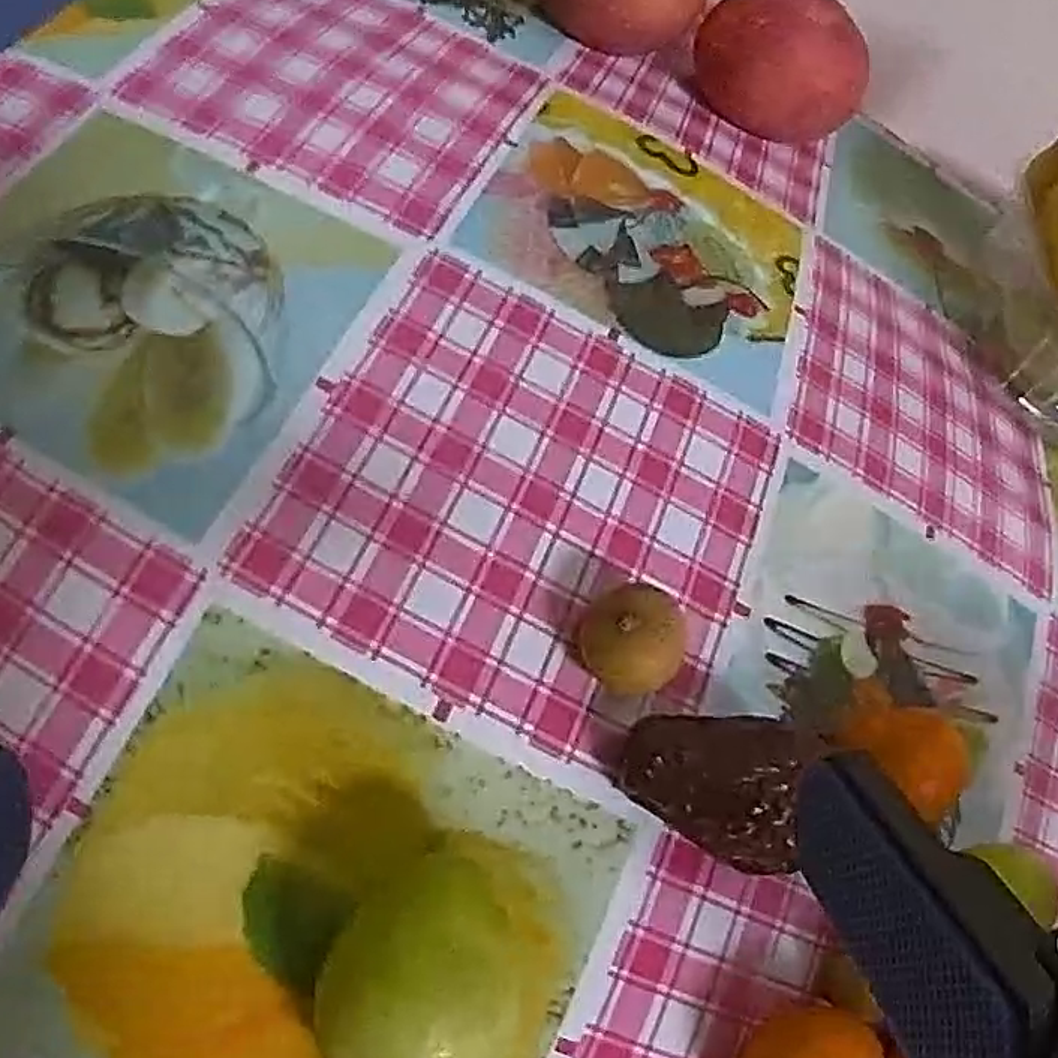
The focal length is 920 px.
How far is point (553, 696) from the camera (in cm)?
21.4
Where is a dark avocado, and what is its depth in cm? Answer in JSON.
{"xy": [718, 790], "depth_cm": 18.6}
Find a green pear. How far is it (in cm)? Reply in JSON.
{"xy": [421, 980], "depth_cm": 14.4}
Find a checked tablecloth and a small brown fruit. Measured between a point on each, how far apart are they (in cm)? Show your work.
Checked tablecloth: at (507, 456), depth ≈ 24.4 cm
Small brown fruit: at (633, 639), depth ≈ 20.4 cm
Gap across the image ≈ 4.9 cm
Depth gap = 24.4 - 20.4 = 4.0 cm
Straight-line distance = sqrt(gap across the image^2 + depth gap^2) = sqrt(4.9^2 + 4.0^2) = 6.3 cm
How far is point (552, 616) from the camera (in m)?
0.225
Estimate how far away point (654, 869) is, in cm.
19.8
